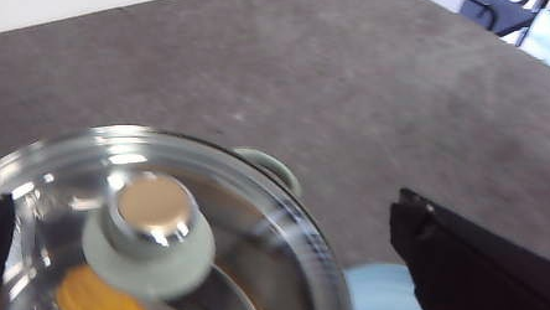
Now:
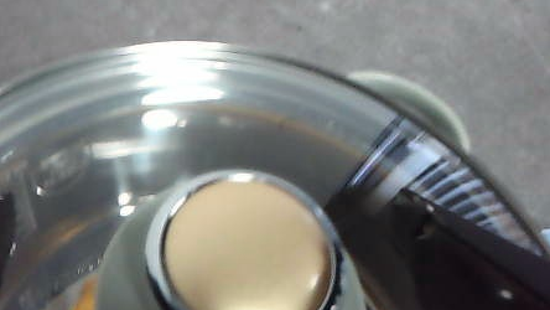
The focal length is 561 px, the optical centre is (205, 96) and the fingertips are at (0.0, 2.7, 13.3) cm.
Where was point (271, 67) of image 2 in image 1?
[185, 143]
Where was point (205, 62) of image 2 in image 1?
[144, 139]
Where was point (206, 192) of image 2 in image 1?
[138, 184]
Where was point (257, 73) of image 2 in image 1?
[176, 146]
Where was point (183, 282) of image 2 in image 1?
[128, 216]
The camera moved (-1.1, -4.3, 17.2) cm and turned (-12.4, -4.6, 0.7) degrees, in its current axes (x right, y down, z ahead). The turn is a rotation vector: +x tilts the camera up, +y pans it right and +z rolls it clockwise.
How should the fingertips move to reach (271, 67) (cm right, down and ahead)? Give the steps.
Match in image 1: (185, 143)
Lens distortion: small
Corrected for the turn = (185, 143) rotated by (12.4, 4.6, -0.7) degrees = (230, 21)
Parallax in y = 21 - 67 = -46 px
Pixels from centre = 21 - 96 = -75 px
Depth = (focal length × move down - pixels from centre × move ahead) / parallax = (561 × (-4.3) - (-75) × 17.2) / (-46) = (-2412.3 - (-1290)) / (-46) = -1122.3 / (-46) = 24.4 cm
Right of the camera = (x - centre x) × depth / focal length = (271 - 205) × 24.4 / 561 = 2.9 cm
Down from the camera = (y - centre y) × depth / focal length = (67 - 96) × 24.4 / 561 = -1.3 cm
Offset = (right, down, depth) - fingertips = (2.9, -1.3, 24.4) - (0.0, 2.7, 13.3) = (2.9, -4.0, 11.1) cm
Between the fingers? no
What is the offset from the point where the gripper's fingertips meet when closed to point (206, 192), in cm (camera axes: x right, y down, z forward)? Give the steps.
Match in image 1: (138, 184)
Lens distortion: small
Corrected for the turn = (138, 184) rotated by (12.4, 4.6, -0.7) degrees = (184, 62)
Parallax in y = 62 - 192 = -130 px
Pixels from centre = 62 - 96 = -34 px
Depth = (focal length × move down - pixels from centre × move ahead) / parallax = (561 × (-4.3) - (-34) × 17.2) / (-130) = (-2412.3 - (-584.8)) / (-130) = -1827.5 / (-130) = 14.1 cm
Right of the camera = (x - centre x) × depth / focal length = (206 - 205) × 14.1 / 561 = 0.0 cm
Down from the camera = (y - centre y) × depth / focal length = (192 - 96) × 14.1 / 561 = 2.4 cm
Offset = (right, down, depth) - fingertips = (0.0, 2.4, 14.1) - (0.0, 2.7, 13.3) = (0.0, -0.3, 0.8) cm
Between the fingers? maybe
